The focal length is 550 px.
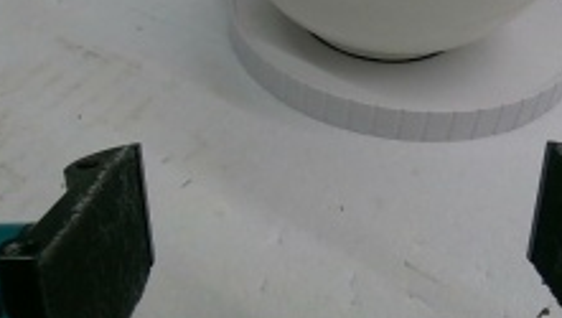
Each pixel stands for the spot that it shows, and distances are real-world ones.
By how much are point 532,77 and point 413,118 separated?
60 millimetres

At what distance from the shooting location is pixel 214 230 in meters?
0.186

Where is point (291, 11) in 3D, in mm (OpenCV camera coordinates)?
(4, -56, 219)

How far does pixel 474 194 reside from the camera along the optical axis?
19.9 centimetres

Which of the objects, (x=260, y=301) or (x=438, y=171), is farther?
(x=438, y=171)

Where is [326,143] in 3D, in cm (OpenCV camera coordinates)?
(1.8, -0.5, 21.7)

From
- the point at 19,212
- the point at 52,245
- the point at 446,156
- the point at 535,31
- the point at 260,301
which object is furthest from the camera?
the point at 535,31

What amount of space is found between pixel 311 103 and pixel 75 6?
5.56 inches

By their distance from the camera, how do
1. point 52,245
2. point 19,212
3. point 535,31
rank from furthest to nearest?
point 535,31 > point 19,212 > point 52,245

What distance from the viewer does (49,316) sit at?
0.242 feet

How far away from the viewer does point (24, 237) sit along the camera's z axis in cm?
7.9

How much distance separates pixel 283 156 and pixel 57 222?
134 mm

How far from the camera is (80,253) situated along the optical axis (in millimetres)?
83

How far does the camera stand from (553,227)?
10.6 centimetres

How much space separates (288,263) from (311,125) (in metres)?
0.067

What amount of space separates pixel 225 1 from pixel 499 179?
0.164 m

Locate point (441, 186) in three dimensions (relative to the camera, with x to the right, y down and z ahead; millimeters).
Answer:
(59, 11, 201)

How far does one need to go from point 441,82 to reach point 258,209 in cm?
9.3

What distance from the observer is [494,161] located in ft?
0.696

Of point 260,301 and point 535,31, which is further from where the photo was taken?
point 535,31

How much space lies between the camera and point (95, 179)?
0.094 meters

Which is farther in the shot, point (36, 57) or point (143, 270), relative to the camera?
point (36, 57)

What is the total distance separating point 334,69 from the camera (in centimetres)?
22.9
